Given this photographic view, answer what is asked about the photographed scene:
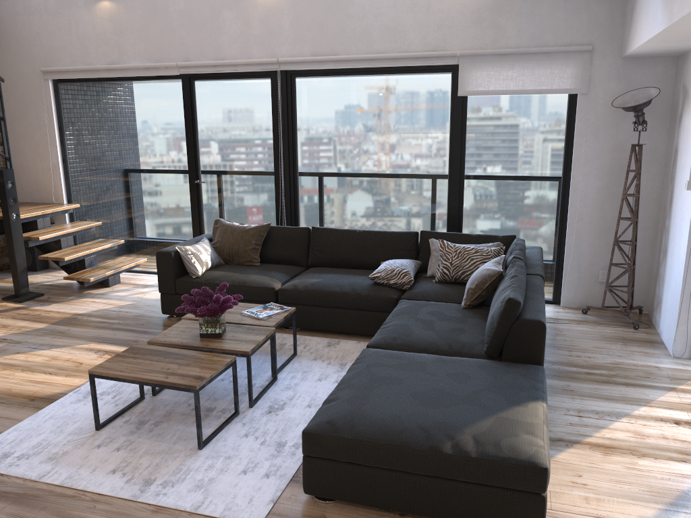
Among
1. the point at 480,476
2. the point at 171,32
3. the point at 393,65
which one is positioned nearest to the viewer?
the point at 480,476

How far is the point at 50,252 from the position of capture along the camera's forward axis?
6177mm

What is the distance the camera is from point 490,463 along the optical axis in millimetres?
2297

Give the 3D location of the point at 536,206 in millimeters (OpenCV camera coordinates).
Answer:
(1650, -538, 5178)

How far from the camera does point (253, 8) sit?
5414 mm

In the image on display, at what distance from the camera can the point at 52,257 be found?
565 cm

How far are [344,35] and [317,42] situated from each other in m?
0.26

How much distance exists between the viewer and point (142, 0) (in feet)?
18.7

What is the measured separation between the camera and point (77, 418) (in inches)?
131

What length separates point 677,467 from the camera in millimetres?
2827

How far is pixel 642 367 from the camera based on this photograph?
13.0 ft

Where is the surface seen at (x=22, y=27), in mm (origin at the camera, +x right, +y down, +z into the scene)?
(-3329, -2485, 6170)

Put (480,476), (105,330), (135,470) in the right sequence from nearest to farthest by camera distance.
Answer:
(480,476) < (135,470) < (105,330)

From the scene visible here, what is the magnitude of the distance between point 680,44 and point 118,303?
4819 mm

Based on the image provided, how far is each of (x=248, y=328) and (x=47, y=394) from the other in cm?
128

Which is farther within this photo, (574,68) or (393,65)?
(393,65)

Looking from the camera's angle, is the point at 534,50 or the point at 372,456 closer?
the point at 372,456

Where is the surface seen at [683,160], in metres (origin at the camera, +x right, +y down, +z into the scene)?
(2.36, -0.75, 4.18)

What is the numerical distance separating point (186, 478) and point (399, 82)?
381 cm

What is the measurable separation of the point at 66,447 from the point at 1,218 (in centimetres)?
355

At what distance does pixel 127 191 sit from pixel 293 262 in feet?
7.41

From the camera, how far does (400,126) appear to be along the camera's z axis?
5.36 meters

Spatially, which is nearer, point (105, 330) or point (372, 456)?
point (372, 456)
